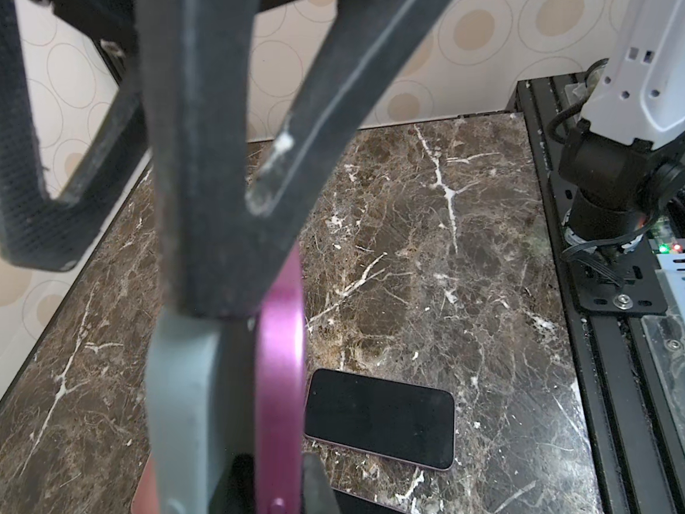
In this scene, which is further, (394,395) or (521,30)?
(521,30)

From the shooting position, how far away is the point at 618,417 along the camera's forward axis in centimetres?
39.0

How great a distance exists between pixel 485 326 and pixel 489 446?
11.5 cm

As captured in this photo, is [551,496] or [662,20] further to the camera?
[551,496]

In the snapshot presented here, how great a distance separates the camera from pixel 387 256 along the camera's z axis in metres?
0.537

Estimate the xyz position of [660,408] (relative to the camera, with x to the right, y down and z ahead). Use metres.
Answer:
(0.264, 0.120, 0.390)

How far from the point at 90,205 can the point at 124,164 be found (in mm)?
14

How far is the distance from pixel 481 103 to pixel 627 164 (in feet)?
1.325

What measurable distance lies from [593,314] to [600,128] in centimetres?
17.2

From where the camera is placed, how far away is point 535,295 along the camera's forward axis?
472mm

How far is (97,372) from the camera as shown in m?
0.500

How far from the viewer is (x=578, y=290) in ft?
1.498

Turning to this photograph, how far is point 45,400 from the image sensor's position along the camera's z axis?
488mm

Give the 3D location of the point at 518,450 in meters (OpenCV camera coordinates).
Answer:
(0.151, 0.160, 0.384)

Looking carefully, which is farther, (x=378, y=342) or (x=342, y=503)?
(x=378, y=342)

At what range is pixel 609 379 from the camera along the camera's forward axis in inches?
16.12

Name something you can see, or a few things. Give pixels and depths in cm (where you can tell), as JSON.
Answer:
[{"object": "grey phone case", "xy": [186, 415]}, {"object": "purple phone", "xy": [280, 384], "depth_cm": 6.1}]

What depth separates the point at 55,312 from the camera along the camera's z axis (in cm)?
58.4
